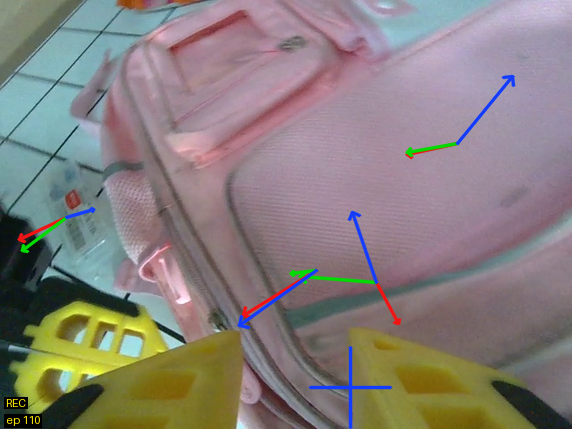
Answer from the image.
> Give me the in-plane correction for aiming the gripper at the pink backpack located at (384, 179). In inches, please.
To center the pink backpack located at (384, 179) on the tool axis, the gripper moves 1.7 inches right and 0.6 inches up.
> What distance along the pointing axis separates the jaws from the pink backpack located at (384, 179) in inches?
In the pointing direction, the distance still to close between the jaws and the pink backpack located at (384, 179) is 3.5 inches.
